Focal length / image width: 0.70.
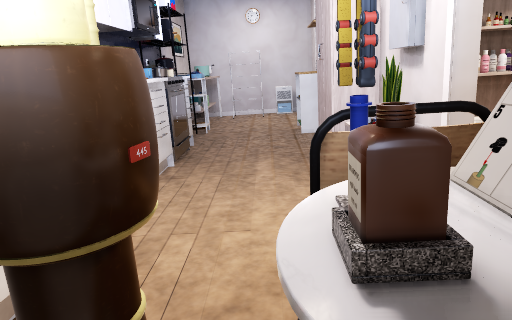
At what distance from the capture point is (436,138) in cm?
32.4

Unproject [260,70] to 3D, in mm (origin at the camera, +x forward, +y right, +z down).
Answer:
(7236, 90, -1785)

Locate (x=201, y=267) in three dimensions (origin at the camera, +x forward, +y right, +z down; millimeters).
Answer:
(1784, -268, 529)

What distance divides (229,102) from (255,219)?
5.800 m

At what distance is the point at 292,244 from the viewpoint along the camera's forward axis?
0.427 meters

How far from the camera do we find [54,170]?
1.754 feet

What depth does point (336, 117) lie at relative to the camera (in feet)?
2.323

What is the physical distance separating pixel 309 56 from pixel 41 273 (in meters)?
7.475

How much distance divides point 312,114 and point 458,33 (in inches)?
131.48

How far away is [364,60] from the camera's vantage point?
17.46 inches

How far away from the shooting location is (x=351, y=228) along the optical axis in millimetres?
378

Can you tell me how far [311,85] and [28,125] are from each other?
4.775m

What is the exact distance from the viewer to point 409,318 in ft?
0.957

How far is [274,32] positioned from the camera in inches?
294.44

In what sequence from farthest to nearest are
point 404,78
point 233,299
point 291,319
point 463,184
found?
point 404,78 > point 233,299 > point 291,319 > point 463,184

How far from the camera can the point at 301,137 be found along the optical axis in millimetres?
4909

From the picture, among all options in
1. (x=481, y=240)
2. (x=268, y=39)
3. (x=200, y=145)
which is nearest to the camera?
(x=481, y=240)

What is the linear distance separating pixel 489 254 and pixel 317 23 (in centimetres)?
364.1

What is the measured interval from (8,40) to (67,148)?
206mm

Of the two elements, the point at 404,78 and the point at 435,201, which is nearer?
the point at 435,201

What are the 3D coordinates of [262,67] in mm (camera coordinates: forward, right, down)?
(7655, 137, -1952)

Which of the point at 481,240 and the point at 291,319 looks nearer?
the point at 481,240
